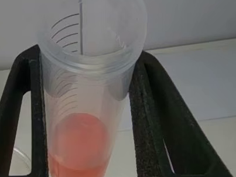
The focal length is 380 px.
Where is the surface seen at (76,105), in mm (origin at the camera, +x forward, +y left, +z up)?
(120, 13, -5)

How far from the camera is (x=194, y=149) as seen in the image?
0.297 ft

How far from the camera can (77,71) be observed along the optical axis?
107 millimetres

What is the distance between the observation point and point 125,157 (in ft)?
1.296

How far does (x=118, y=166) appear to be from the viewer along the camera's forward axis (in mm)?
388

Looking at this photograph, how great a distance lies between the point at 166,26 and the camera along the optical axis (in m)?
0.477

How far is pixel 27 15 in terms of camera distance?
41.1 centimetres

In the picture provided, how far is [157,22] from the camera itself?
46.8 cm

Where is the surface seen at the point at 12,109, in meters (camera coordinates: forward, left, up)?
(0.100, 0.029, -0.006)

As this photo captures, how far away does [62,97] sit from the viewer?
0.388 ft

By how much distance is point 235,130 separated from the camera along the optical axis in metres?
0.424

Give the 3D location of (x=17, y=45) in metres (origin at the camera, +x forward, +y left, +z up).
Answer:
(0.440, 0.121, 0.052)
